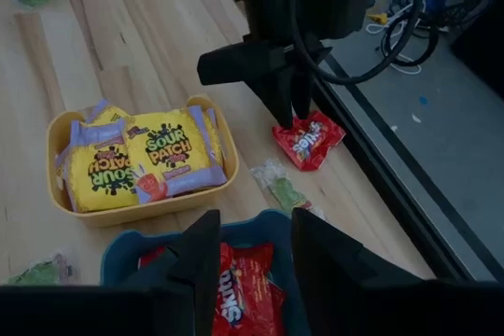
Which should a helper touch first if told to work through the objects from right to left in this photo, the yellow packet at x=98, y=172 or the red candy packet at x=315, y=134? the red candy packet
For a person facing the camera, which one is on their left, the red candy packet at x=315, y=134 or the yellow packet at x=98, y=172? the red candy packet
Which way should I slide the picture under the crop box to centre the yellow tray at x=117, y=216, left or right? right
